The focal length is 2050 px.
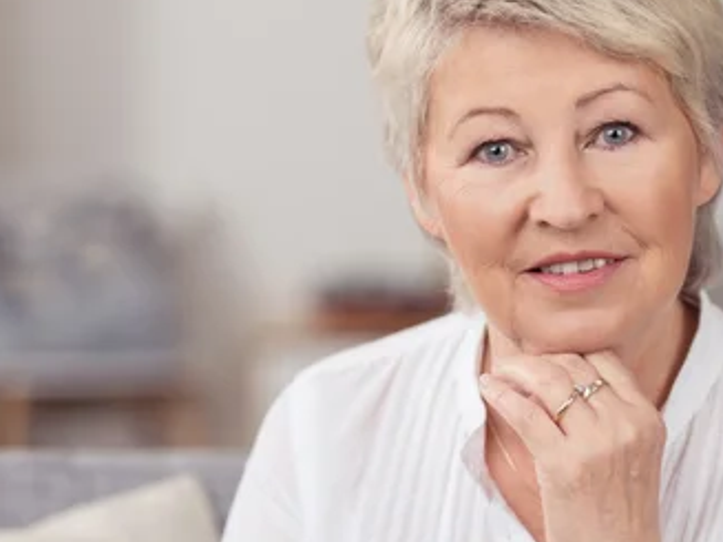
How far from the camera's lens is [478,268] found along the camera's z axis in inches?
51.6

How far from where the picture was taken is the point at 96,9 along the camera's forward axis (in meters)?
5.09

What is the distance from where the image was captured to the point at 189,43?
16.8 ft

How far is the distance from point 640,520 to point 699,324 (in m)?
0.19

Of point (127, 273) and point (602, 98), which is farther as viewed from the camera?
point (127, 273)

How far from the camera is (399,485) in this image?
1.44m

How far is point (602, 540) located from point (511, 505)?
155 mm

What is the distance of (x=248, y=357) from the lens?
512 cm

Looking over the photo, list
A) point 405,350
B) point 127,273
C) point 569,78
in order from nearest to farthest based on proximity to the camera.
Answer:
point 569,78, point 405,350, point 127,273

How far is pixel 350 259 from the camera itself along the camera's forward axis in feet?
16.9

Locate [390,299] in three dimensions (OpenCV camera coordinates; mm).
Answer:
(65, 66, 4698)

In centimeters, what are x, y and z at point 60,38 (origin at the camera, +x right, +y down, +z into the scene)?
(-75, -58, 509)

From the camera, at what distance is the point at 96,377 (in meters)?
4.50

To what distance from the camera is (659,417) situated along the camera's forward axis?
4.16 feet

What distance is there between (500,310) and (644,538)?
173 millimetres

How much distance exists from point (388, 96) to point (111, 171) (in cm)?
380

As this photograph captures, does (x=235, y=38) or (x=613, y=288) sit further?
(x=235, y=38)

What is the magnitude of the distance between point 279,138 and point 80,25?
1.88ft

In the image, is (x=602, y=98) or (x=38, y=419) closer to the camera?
(x=602, y=98)

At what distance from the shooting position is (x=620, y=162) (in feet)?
4.14

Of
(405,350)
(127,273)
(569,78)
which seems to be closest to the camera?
(569,78)

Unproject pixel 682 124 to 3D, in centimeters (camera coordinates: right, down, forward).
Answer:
(20, -9, 127)

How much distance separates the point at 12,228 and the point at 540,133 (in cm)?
351
